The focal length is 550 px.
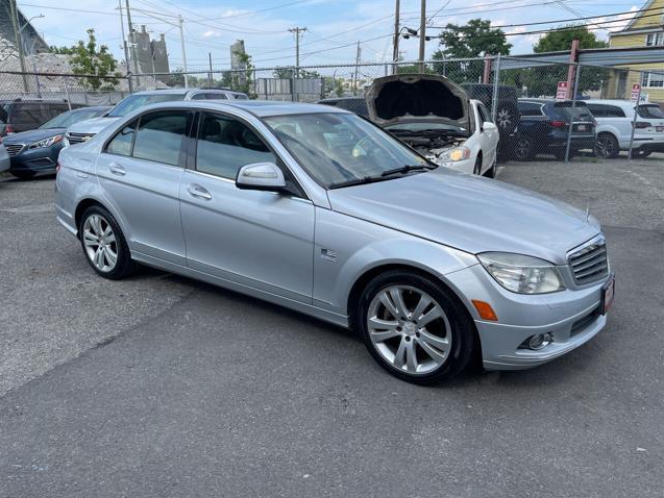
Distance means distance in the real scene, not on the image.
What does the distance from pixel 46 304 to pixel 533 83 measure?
16.3 metres

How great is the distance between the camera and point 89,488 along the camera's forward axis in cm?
253

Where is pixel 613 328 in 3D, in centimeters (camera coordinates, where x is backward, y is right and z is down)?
(-428, 218, 62)

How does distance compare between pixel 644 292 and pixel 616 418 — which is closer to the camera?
pixel 616 418

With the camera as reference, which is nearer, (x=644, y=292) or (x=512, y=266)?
(x=512, y=266)

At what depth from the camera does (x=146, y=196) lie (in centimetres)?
457

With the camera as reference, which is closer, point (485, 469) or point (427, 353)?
point (485, 469)

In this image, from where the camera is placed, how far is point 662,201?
933 centimetres

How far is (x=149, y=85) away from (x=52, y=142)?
4136 cm

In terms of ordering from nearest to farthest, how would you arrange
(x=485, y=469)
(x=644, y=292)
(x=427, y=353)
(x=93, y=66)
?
(x=485, y=469) → (x=427, y=353) → (x=644, y=292) → (x=93, y=66)

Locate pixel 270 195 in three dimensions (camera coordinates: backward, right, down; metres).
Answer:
(-3.86, -0.43, -0.37)

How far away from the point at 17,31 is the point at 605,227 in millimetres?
36754

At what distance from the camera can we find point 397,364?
3442 mm

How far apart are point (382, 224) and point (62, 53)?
6100cm

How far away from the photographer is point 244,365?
3664 mm

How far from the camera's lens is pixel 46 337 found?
4092 millimetres

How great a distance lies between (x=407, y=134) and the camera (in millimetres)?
8603

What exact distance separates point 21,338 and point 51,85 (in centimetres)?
4642

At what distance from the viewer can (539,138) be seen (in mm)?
14075

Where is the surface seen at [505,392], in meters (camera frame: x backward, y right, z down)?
(-3.37, 1.05, 0.87)

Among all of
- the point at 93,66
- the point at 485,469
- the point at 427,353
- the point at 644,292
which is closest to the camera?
the point at 485,469

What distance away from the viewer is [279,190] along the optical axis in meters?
3.75

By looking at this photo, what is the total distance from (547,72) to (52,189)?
57.4 ft
